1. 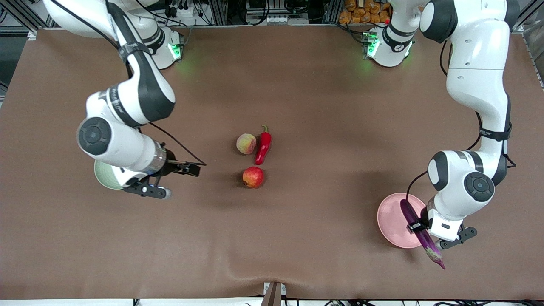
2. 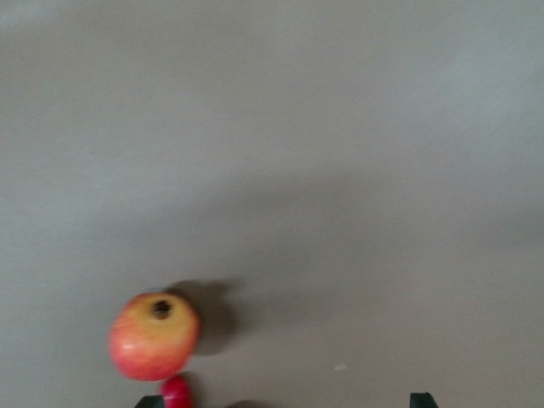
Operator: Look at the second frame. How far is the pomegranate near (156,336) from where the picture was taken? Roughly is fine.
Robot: Roughly 0.36 m from the viewpoint.
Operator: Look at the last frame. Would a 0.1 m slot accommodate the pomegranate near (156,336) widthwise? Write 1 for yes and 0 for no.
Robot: 1
